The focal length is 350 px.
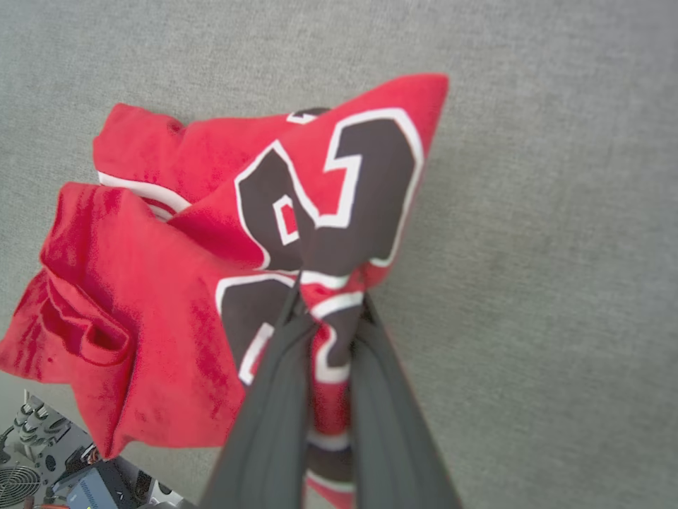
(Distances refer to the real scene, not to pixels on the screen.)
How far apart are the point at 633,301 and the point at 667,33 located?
0.115 m

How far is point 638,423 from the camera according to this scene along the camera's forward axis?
0.138 meters

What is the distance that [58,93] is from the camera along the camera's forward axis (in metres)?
0.231

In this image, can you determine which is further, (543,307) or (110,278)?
(110,278)

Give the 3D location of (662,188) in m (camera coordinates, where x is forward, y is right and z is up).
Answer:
(0.138, 0.130, 0.027)

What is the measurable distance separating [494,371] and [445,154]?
0.323 ft

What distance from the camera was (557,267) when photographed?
14.6cm

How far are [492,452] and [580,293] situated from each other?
78 millimetres

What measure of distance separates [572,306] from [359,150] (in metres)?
0.122

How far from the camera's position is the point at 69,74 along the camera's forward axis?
0.756 ft

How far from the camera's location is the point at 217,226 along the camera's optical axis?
15.2cm

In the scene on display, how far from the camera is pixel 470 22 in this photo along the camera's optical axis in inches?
6.39

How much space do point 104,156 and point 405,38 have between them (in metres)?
0.177

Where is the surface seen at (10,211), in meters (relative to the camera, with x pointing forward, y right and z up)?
(0.240, -0.248, 0.033)

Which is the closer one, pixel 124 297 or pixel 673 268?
pixel 673 268

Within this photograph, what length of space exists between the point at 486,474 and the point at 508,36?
0.650ft

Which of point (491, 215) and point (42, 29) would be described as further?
point (42, 29)

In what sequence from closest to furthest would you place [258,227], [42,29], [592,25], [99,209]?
[258,227] → [592,25] → [99,209] → [42,29]

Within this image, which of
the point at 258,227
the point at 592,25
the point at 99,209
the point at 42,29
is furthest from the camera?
the point at 42,29

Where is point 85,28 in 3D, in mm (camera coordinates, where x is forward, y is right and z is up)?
(232, -184, 164)

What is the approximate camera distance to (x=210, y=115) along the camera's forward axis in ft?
0.635

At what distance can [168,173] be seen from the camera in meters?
0.173

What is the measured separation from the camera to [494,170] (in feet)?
0.504
